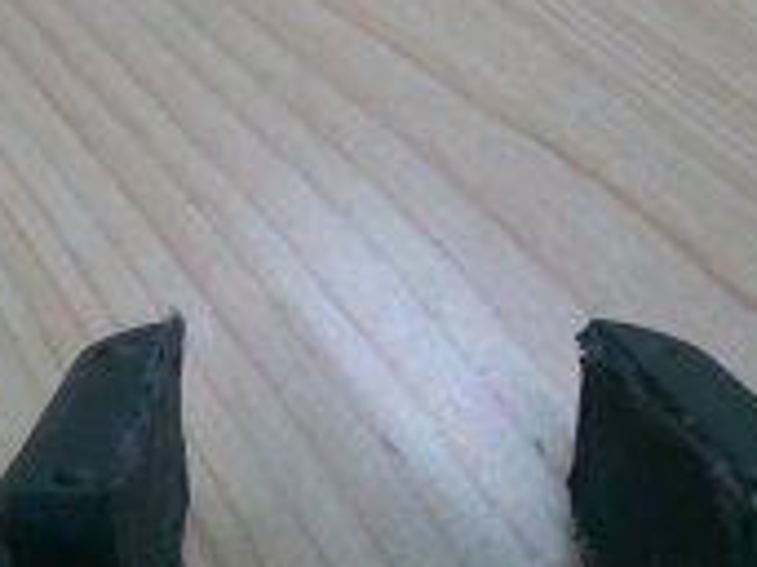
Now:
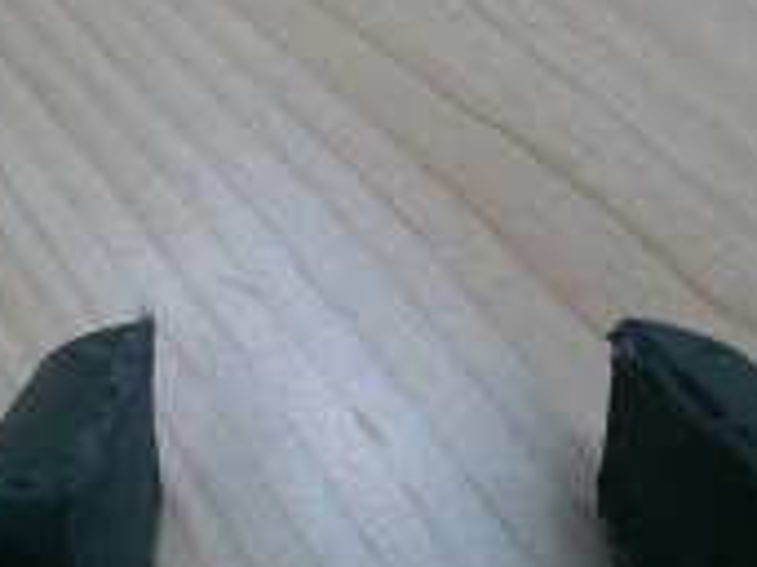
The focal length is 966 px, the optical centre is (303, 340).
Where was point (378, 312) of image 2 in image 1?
[400, 330]
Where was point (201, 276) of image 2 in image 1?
[230, 305]
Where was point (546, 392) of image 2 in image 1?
[567, 404]
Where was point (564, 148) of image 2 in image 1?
[590, 146]
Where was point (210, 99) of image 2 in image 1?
[238, 124]
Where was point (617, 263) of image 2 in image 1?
[643, 265]
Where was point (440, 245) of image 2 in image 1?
[462, 258]
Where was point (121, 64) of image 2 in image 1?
[154, 95]
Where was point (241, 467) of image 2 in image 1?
[267, 492]
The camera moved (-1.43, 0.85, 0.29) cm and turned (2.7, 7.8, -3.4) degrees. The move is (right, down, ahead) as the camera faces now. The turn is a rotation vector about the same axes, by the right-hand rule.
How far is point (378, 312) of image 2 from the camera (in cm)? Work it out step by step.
Same point in image 1: (400, 330)
Lens distortion: small
With the camera's turn undone = (400, 330) rotated by (-2.7, -7.8, 3.4) degrees = (267, 377)
Parallax in x = 267 − 378 = -111 px
Pixels from centre = 267 − 303 = -36 px
Depth = (focal length × move right − pixels from centre × move ahead) / parallax = (966 × (-1.43) − (-36) × 0.29) / (-111) = (-1381.38 − (-10.44)) / (-111) = -1370.94 / (-111) = 12.4 cm
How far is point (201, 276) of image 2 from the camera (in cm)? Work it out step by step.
Same point in image 1: (230, 305)
Lens distortion: small
With the camera's turn undone = (230, 305) rotated by (-2.7, -7.8, 3.4) degrees = (97, 342)
Parallax in x = 97 − 201 = -104 px
Pixels from centre = 97 − 303 = -206 px
Depth = (focal length × move right − pixels from centre × move ahead) / parallax = (966 × (-1.43) − (-206) × 0.29) / (-104) = (-1381.38 − (-59.74)) / (-104) = -1321.64 / (-104) = 12.7 cm
